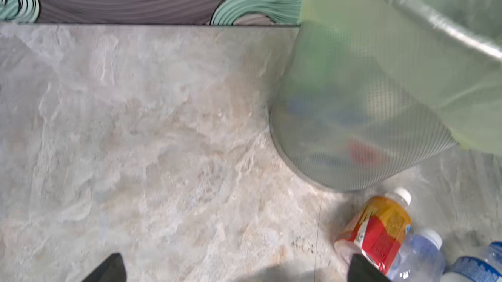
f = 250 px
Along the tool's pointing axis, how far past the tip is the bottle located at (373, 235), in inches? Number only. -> 6.1
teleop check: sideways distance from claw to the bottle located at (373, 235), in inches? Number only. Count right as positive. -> 6.6
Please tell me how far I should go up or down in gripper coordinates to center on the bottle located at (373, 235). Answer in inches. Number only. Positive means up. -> -6.9
